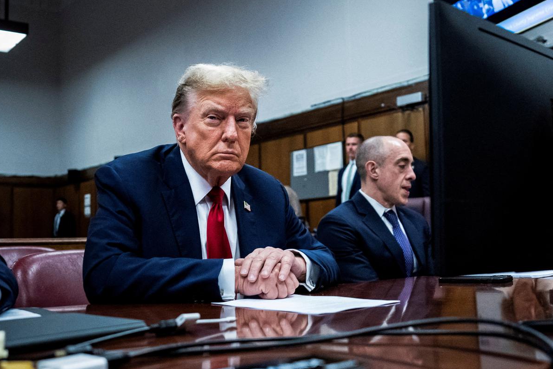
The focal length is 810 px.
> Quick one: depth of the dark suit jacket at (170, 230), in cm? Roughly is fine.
About 206cm from the camera.
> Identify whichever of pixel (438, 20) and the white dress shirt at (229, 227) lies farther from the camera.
It's the white dress shirt at (229, 227).
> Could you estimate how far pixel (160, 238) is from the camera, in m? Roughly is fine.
Around 2.05m.
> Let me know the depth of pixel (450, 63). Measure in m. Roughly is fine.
Roughly 1.24m from the viewpoint.
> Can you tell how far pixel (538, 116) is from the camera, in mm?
Pixel (538, 116) sits about 1361mm away.
